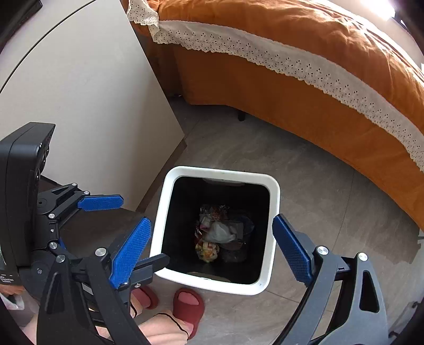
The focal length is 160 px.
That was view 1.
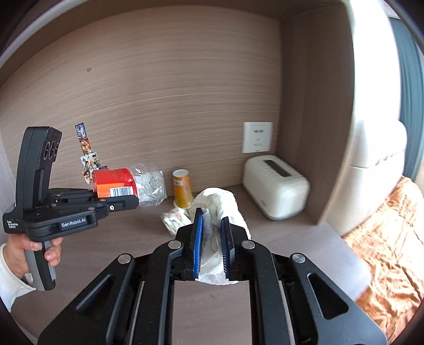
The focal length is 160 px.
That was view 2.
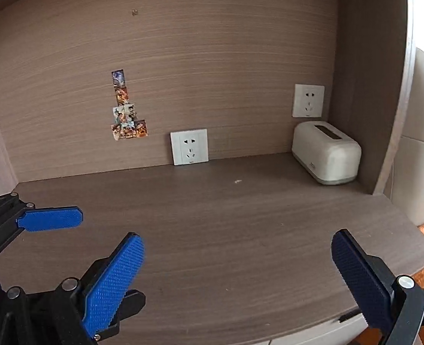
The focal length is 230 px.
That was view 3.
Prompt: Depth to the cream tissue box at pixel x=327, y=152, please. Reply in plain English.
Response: It's roughly 43.1 cm from the lens.

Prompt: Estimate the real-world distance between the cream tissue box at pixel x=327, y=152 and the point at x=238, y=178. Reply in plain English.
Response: It's about 20.1 cm.

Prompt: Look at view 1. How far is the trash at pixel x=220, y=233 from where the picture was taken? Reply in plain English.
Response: It's roughly 40.9 cm from the lens.

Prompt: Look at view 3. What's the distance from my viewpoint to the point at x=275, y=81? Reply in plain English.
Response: The point at x=275, y=81 sits about 50.5 cm away.

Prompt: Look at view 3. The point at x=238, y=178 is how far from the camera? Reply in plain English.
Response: It's 51.0 cm away.

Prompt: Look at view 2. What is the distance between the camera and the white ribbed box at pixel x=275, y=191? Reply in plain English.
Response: Roughly 32.1 cm.

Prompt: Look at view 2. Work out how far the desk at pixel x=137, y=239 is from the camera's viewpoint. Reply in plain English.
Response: That's 30.9 cm.

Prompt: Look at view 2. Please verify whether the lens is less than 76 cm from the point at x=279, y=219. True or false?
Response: True

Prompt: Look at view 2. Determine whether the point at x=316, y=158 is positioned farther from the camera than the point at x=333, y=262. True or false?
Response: True

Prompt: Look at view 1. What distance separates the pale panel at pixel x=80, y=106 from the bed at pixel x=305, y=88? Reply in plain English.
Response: I'd say 48.5 cm.

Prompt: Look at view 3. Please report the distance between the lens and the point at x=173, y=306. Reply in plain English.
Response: I'd say 26.1 cm.

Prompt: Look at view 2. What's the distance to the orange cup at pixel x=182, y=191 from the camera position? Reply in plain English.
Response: Its depth is about 37.6 cm.

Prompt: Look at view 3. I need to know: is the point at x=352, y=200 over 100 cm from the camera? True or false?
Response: False

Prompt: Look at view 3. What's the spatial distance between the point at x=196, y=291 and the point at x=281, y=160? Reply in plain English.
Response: The distance is about 39.6 cm.

